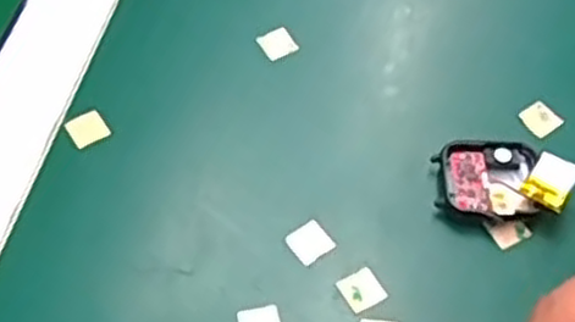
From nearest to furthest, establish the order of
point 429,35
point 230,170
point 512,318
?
point 512,318 < point 230,170 < point 429,35

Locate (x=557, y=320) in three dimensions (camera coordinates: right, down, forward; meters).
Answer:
(0.079, 0.047, 0.249)

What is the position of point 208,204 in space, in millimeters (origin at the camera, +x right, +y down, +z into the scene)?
(-34, 18, 367)

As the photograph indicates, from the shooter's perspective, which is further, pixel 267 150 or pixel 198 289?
pixel 267 150

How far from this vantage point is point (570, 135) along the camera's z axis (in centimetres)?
39.1

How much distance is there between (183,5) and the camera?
42.8 cm

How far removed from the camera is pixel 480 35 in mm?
426

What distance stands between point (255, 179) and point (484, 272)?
104 millimetres

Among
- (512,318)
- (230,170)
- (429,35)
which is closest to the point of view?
(512,318)

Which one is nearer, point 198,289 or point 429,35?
point 198,289

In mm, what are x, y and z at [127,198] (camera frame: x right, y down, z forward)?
(-67, 16, 367)

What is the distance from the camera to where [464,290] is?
0.347 m

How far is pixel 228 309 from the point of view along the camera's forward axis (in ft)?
1.116

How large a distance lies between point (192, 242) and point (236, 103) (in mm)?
73

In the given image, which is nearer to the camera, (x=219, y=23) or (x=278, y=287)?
(x=278, y=287)

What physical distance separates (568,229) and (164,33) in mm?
207

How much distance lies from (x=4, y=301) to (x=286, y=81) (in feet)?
0.516

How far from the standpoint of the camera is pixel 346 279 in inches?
13.67

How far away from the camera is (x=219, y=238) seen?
1.177 feet

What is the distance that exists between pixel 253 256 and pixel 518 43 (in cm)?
17.7

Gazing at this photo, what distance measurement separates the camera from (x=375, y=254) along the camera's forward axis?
0.354 metres

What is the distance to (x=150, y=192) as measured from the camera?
370mm

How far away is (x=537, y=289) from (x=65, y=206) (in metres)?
0.198
